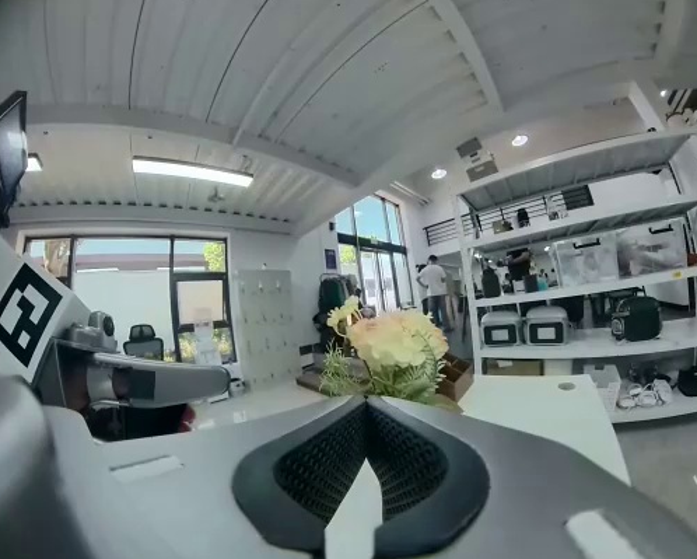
The camera is separated from the spot at pixel (349, 163) by 8.0 ft.
The photo places the spot at pixel (291, 343) at a depth of 10.6 ft.
The z-distance from the camera to the spot at pixel (385, 181) is 8.2 ft.
